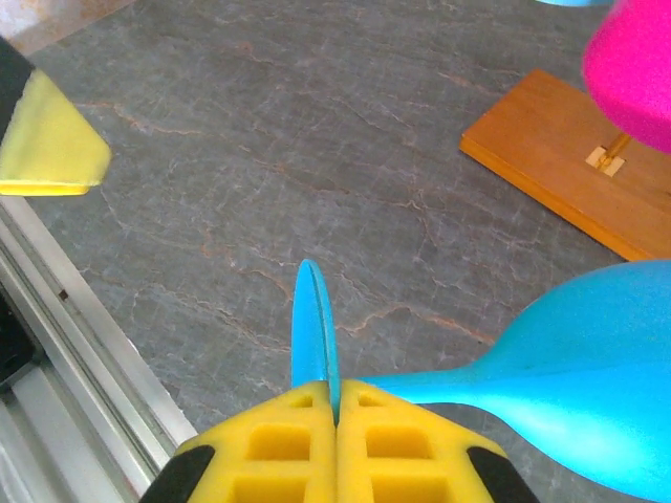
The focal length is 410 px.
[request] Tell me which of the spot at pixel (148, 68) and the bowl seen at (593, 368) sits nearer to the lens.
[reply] The bowl seen at (593, 368), I think.
